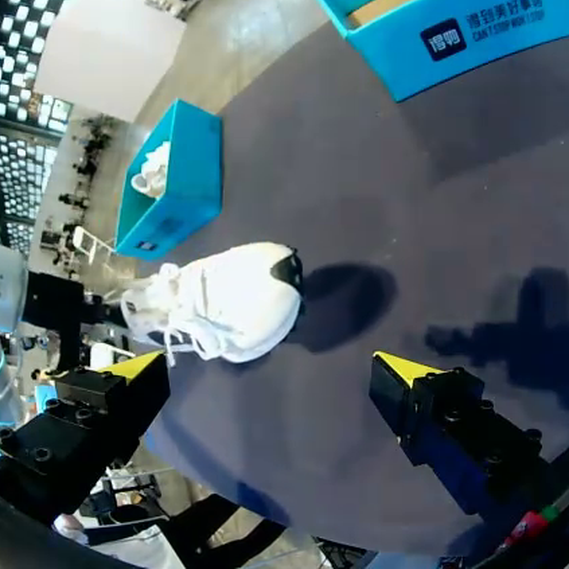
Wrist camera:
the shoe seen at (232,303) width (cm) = 9
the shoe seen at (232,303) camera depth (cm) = 23
